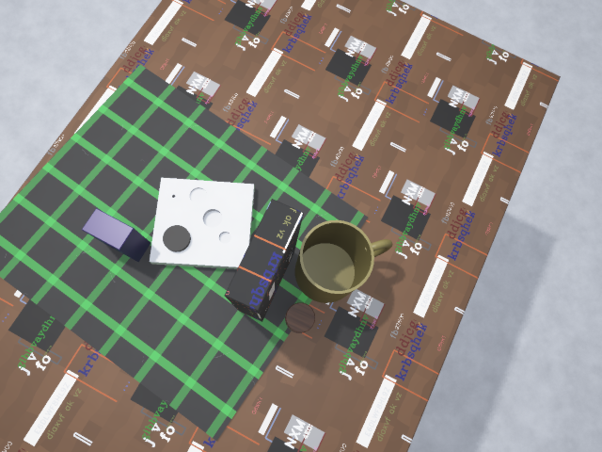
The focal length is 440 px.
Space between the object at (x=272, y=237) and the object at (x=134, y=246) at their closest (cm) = 14.3
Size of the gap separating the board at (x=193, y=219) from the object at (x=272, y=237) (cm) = 1.3
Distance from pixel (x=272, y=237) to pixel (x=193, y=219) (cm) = 20.7
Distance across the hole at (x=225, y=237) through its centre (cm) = 1.6
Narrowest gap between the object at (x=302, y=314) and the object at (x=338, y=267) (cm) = 1.1
